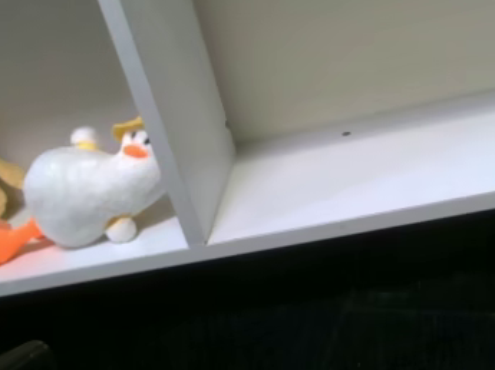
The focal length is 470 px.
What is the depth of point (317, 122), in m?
0.494
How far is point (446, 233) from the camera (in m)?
0.415
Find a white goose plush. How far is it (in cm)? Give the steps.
Position in the image: (89, 190)
Edges: (57, 148), (75, 246)
Apparent size = √((75 − 57)² + (246 − 148)²) = 100 px
Physical size ≈ 7.4 cm
Depth = focal length × physical size / apparent size = 470 × 7.4 / 100 = 34.8 cm
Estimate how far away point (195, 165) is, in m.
0.332
